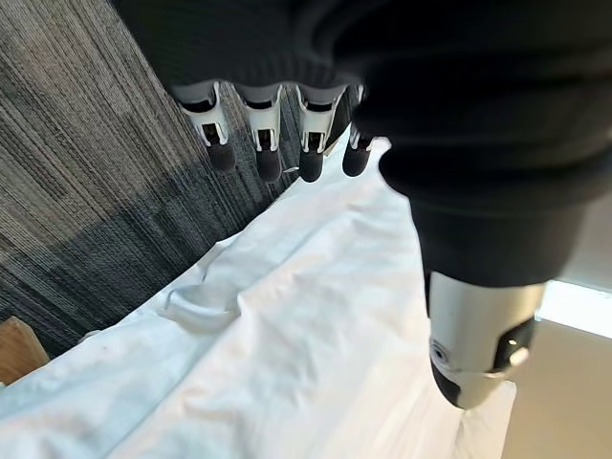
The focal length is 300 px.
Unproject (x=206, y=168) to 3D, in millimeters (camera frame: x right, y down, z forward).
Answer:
(-223, -164, 628)

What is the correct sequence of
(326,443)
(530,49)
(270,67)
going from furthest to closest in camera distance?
(326,443)
(270,67)
(530,49)

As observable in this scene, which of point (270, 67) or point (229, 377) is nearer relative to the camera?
point (270, 67)

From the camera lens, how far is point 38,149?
46.1 cm

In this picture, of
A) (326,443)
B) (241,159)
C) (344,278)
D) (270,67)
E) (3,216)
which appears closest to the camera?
(270,67)

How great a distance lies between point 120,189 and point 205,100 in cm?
52.4

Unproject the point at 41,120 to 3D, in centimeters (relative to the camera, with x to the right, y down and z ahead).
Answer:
(-41.3, -19.2, 45.4)

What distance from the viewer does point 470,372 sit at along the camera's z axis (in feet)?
0.26

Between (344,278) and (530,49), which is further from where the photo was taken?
(344,278)

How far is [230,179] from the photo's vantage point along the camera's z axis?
67.7 centimetres

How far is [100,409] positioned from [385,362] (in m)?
0.25

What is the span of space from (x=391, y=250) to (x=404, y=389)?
0.14 meters

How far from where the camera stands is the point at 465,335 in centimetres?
7.4

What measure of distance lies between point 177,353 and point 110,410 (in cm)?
6.5

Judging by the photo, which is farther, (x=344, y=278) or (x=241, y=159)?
(x=241, y=159)

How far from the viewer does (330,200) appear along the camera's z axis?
39.3cm

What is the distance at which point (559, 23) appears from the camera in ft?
0.13

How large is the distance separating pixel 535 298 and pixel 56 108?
0.64 m

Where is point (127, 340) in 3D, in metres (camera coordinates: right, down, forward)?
(-0.189, 0.096, 0.306)

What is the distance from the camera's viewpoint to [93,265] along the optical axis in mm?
538

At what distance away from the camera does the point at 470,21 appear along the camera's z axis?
4.2cm

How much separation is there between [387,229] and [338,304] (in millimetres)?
119

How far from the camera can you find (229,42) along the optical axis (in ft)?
0.20
